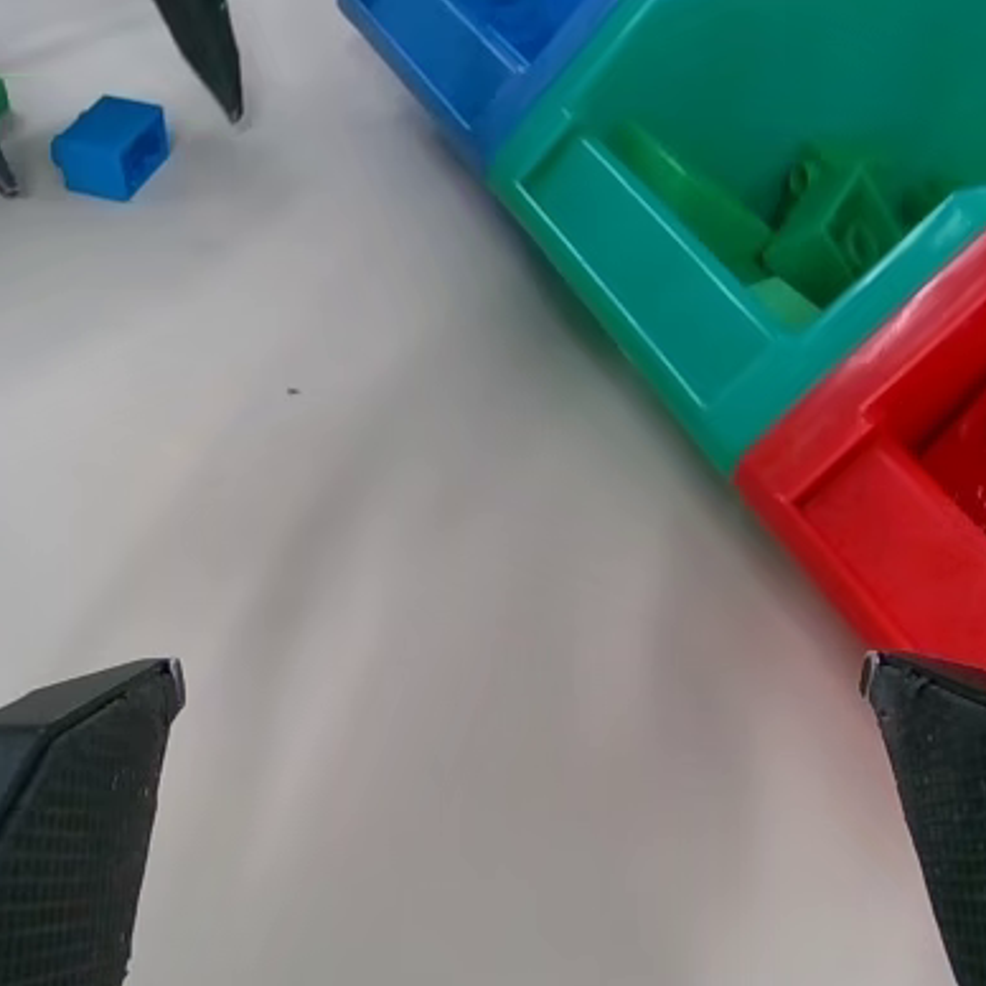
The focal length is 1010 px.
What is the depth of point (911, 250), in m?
0.197
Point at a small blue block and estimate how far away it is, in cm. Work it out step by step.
Position in the image: (108, 151)
Opposite edges: (81, 114), (146, 179)
Apparent size = √((146 - 81)² + (179 - 114)²) = 92 px
True size ≈ 2.6 cm
Distance from the camera = focal length × true size / apparent size = 1010 × 2.6 / 92 = 28.5 cm
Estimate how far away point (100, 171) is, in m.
0.285
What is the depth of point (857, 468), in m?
0.192
